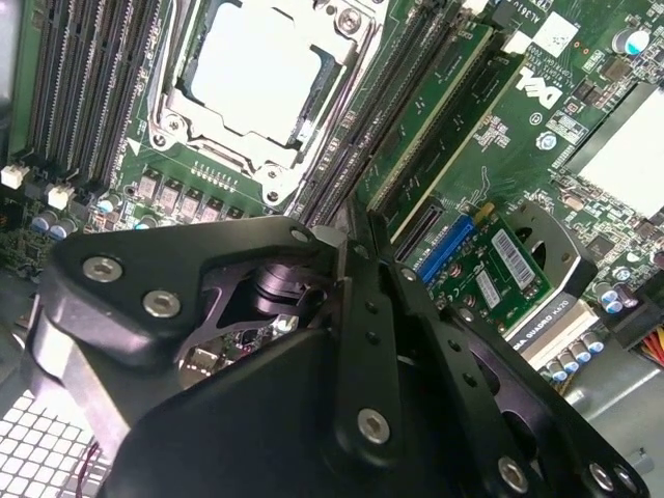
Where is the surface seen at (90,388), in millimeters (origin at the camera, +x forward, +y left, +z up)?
(66, 39, -23)

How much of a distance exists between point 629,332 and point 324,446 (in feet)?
0.701

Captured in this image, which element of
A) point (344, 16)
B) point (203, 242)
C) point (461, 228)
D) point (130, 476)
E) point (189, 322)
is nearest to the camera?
point (130, 476)

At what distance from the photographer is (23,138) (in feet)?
0.602

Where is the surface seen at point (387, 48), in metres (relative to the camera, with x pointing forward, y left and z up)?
(0.160, -0.022, 0.077)

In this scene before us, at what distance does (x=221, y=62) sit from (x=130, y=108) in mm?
49

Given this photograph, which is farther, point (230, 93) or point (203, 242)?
point (230, 93)

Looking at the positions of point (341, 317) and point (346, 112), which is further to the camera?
point (346, 112)

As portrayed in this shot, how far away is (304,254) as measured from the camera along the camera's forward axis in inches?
4.63

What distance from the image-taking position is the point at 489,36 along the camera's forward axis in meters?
0.145

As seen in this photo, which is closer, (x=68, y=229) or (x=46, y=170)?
(x=46, y=170)

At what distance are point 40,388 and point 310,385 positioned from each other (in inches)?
1.99

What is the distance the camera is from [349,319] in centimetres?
9.1

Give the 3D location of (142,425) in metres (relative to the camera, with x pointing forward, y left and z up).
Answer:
(0.056, 0.026, -0.025)

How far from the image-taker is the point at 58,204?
0.183 metres

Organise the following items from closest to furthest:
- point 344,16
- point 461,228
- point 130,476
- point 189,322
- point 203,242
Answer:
point 130,476 < point 189,322 < point 203,242 < point 344,16 < point 461,228

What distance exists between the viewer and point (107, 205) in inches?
7.63

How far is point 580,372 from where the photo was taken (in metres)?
0.245

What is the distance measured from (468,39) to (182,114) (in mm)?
117

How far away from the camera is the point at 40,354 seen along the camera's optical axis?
0.240 feet

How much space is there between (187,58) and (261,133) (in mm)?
40

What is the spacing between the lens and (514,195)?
0.629 feet
